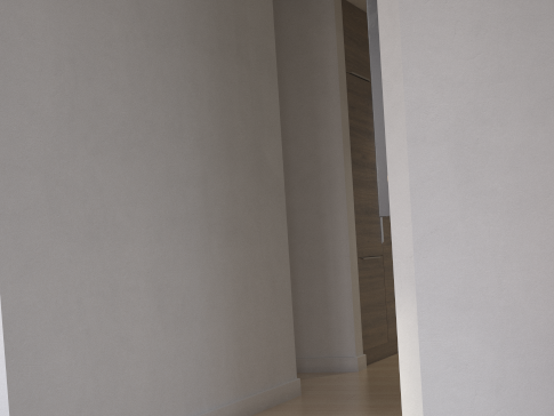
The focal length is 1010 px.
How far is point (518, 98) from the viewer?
3638mm

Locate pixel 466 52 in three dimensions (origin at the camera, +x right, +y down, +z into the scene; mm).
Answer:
(656, -536, 3571)

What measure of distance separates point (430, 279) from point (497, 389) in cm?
47

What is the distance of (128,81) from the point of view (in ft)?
14.0

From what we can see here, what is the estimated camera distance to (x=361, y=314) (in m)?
6.83

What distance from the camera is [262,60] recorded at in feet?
18.3

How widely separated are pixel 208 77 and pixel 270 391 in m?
1.66

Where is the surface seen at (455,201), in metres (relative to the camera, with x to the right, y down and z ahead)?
(0.62, -0.02, 3.51)

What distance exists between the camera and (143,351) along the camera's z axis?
4183mm

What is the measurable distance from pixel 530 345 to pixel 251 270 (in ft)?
6.41

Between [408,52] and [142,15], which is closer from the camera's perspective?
[408,52]

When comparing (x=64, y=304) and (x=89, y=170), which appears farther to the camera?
(x=89, y=170)

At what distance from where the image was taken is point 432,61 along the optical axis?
3.52 m

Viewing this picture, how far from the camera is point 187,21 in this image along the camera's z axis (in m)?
4.81

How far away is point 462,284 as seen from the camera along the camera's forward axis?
3.51 m

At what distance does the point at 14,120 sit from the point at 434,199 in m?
1.47

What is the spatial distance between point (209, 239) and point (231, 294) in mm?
338

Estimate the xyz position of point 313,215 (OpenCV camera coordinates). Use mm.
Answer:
(245, 52, 6792)

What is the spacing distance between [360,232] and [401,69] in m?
3.52

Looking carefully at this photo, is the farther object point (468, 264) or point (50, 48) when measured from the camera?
point (50, 48)

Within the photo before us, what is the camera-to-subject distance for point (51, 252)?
3.66 m

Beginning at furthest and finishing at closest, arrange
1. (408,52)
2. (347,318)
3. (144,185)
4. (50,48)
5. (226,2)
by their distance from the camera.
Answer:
(347,318), (226,2), (144,185), (50,48), (408,52)

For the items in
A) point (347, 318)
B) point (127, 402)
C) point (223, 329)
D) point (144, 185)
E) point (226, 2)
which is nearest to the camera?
point (127, 402)
